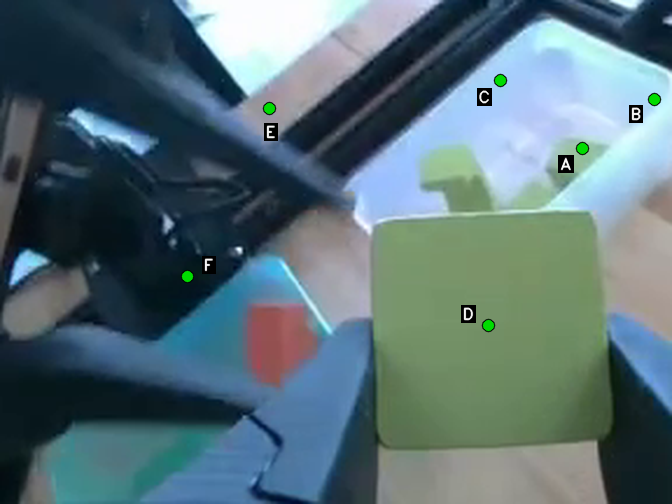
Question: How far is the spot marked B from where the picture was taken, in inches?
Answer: approx. 17.2 inches

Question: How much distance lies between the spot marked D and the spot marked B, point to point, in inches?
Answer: approx. 15.5 inches

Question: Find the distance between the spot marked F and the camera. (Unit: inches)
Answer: approx. 22.6 inches

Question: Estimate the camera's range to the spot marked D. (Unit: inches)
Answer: approx. 3.8 inches

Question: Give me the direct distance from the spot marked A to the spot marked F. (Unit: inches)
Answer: approx. 11.7 inches

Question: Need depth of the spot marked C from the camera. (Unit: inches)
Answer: approx. 19.7 inches

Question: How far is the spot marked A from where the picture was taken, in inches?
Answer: approx. 18.9 inches

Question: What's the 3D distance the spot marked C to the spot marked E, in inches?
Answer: approx. 10.7 inches

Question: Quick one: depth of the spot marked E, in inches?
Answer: approx. 28.0 inches

